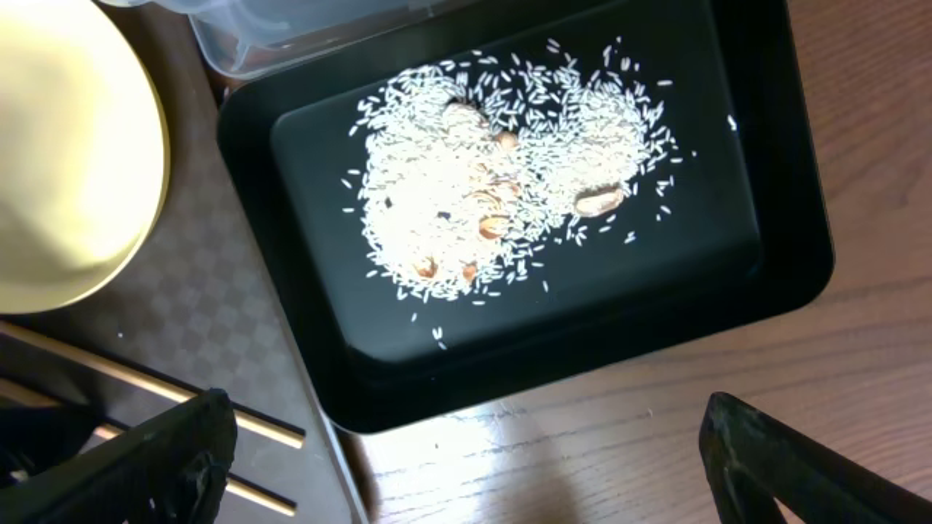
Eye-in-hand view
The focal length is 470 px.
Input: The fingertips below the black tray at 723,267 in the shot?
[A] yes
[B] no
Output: A
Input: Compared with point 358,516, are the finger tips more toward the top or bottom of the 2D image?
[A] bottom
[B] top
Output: B
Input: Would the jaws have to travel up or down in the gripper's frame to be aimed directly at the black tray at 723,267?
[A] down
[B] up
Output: A
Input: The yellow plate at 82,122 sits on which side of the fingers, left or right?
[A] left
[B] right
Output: A
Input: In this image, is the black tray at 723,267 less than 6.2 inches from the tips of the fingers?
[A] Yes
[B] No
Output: B
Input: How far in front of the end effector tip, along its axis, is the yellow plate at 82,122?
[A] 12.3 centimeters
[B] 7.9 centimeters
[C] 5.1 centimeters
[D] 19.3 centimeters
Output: D
